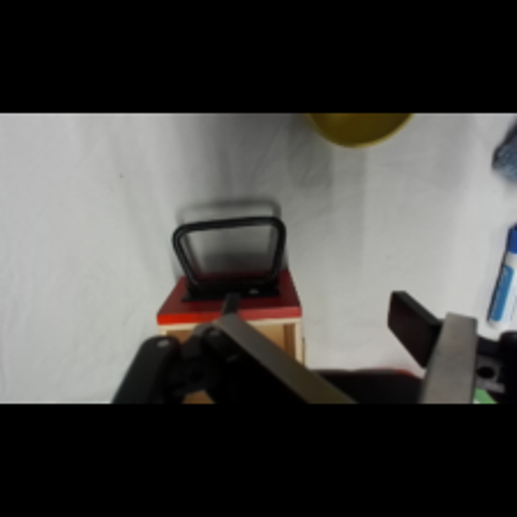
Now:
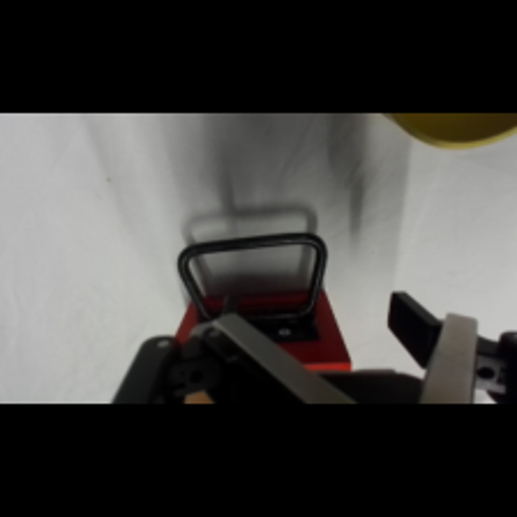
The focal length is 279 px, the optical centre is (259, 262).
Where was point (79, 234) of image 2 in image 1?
[93, 217]
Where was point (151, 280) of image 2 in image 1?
[148, 258]
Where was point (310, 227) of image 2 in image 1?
[275, 213]
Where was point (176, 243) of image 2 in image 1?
[170, 225]
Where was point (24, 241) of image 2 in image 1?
[46, 222]
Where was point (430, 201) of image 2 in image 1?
[364, 197]
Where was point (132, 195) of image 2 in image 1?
[139, 186]
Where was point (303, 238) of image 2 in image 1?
[270, 221]
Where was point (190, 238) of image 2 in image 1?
[182, 223]
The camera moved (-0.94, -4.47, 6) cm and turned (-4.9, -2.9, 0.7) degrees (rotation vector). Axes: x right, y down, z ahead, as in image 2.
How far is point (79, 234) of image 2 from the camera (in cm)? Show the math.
Same point in image 1: (93, 217)
Lens distortion: small
Corrected for the turn = (93, 217) rotated by (4.9, 2.9, -0.7) degrees = (108, 196)
Shift in y = 196 - 234 = -38 px
Pixels from centre = 196 - 262 = -66 px
Depth = (focal length · move down - pixels from centre · move ahead) / shift = (279 · (-4.47) - (-66) · 6) / (-38) = (-1247.13 - (-396)) / (-38) = -851.13 / (-38) = 22.4 cm
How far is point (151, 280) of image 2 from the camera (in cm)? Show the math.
Same point in image 1: (148, 258)
Lens distortion: small
Corrected for the turn = (148, 258) rotated by (4.9, 2.9, -0.7) degrees = (163, 236)
Shift in y = 236 - 280 = -44 px
Pixels from centre = 236 - 262 = -26 px
Depth = (focal length · move down - pixels from centre · move ahead) / shift = (279 · (-4.47) - (-26) · 6) / (-44) = (-1247.13 - (-156)) / (-44) = -1091.13 / (-44) = 24.8 cm
